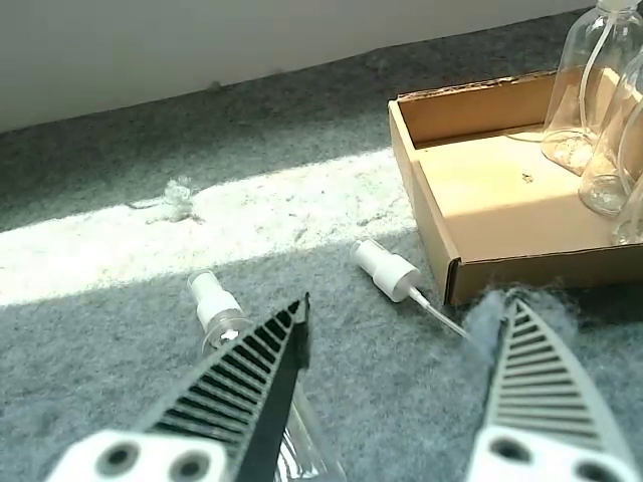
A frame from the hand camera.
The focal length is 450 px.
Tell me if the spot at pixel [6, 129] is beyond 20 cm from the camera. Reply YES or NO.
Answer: YES
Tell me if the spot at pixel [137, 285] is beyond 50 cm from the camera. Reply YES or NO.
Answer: NO
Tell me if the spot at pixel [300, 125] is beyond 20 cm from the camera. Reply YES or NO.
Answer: YES
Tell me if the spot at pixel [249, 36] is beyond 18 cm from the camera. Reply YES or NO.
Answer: YES
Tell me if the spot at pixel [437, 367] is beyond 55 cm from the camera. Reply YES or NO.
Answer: NO
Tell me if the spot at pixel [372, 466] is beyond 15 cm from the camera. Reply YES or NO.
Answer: YES
